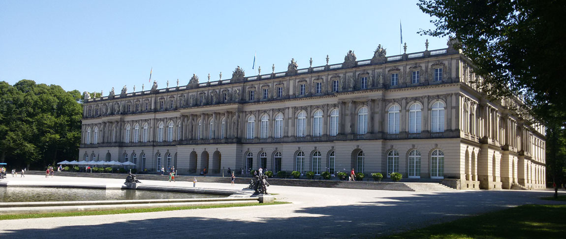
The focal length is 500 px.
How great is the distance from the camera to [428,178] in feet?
155

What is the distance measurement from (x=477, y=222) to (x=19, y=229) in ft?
42.7

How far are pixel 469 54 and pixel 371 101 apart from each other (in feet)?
91.3

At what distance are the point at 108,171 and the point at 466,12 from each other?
2423 inches

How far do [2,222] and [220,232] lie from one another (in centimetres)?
605

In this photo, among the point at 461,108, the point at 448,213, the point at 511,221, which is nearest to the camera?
the point at 511,221

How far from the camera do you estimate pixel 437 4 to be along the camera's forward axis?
20688 mm

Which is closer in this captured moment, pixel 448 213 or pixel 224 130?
pixel 448 213

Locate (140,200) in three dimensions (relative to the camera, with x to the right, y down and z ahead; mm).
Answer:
(-5744, 3274, 20234)

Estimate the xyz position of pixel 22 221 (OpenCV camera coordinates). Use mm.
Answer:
(-7240, 2849, 13969)

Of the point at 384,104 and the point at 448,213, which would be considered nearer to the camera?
the point at 448,213

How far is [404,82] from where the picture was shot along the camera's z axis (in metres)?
50.0

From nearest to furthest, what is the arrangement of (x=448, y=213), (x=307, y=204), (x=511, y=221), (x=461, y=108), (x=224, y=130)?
(x=511, y=221)
(x=448, y=213)
(x=307, y=204)
(x=461, y=108)
(x=224, y=130)

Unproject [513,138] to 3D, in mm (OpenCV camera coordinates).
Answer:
(28757, 2333, 62594)

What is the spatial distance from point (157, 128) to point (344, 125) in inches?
1290

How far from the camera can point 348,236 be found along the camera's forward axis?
1292 cm

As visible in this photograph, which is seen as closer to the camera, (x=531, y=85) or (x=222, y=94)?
(x=531, y=85)

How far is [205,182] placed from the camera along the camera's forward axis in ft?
177

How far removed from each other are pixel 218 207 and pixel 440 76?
3342cm

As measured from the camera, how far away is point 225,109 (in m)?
64.5

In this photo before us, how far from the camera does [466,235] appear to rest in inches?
503

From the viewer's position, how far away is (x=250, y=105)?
63094 millimetres

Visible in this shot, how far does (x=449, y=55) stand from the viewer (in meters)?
46.9
